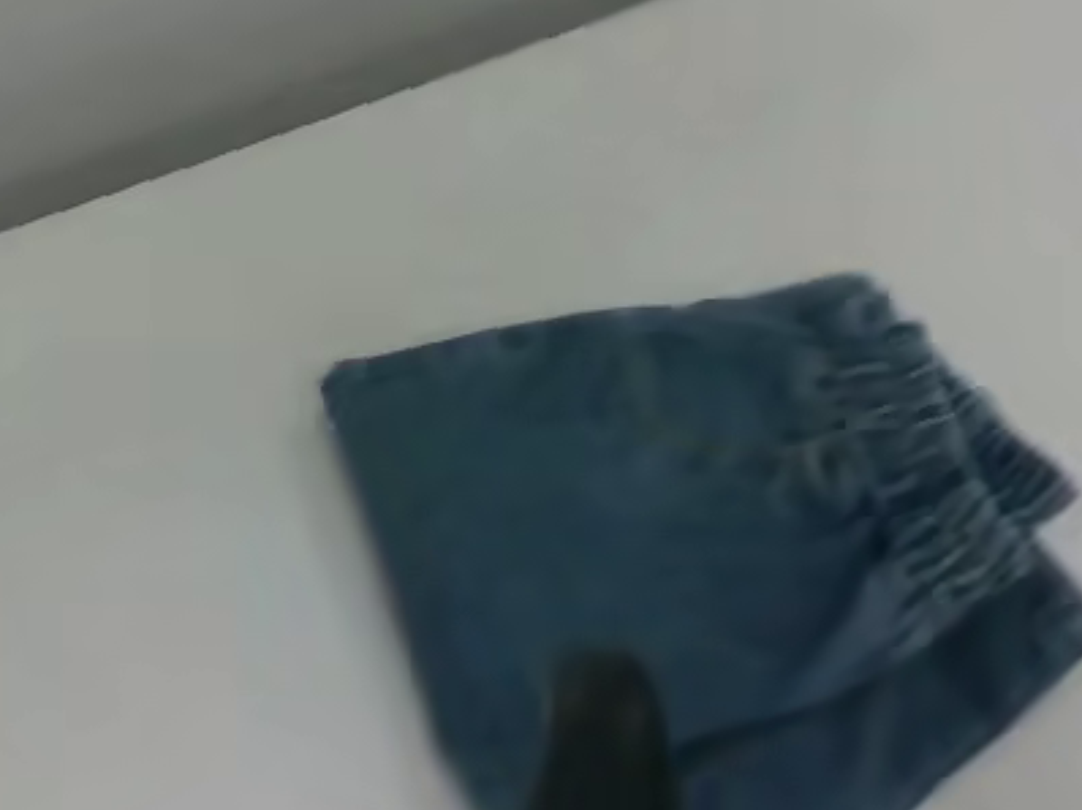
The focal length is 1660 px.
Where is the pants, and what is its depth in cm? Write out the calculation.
Location: (681, 523)
Endpoints: (410, 661), (1043, 526)
Span in pixels = √((1043 − 410)² + (661 − 526)²) = 647 px
True span ≈ 25.2 cm
Distance = focal length × true span / span in pixels = 1660 × 25.2 / 647 = 64.7 cm
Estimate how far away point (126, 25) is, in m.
0.79
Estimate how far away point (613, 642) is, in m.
0.63
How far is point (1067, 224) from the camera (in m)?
0.79
